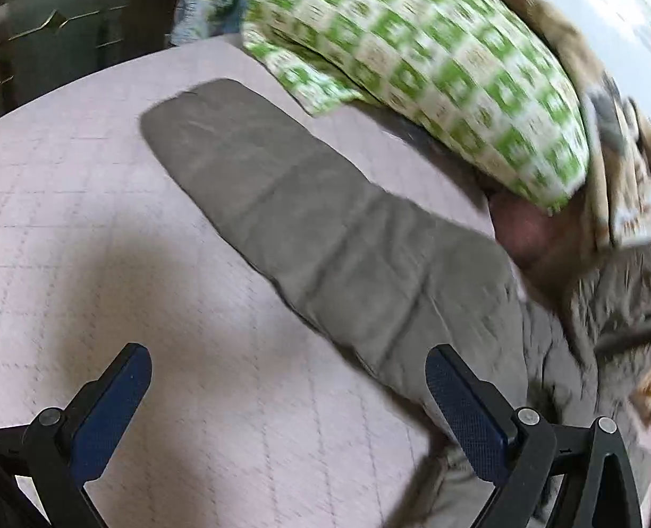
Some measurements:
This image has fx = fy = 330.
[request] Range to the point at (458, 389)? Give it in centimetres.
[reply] I'd say 8.7 cm.
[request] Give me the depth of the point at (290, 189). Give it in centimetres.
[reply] Close to 25.7 cm.
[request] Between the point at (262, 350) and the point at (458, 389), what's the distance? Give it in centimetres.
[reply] 13.1 cm
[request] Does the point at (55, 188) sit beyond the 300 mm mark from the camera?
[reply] No
